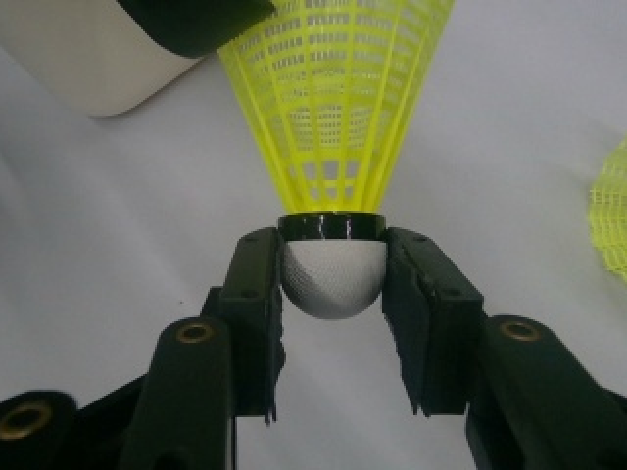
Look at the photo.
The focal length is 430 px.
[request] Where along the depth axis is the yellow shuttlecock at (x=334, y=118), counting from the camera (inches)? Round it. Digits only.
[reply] 3
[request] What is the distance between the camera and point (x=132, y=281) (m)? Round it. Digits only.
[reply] 0.20
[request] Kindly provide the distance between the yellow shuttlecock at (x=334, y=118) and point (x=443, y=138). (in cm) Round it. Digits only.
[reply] 15
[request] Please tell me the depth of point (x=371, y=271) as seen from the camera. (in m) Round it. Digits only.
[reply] 0.08
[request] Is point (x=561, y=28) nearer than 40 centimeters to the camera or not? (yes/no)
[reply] yes
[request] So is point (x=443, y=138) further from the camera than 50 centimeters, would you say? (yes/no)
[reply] no
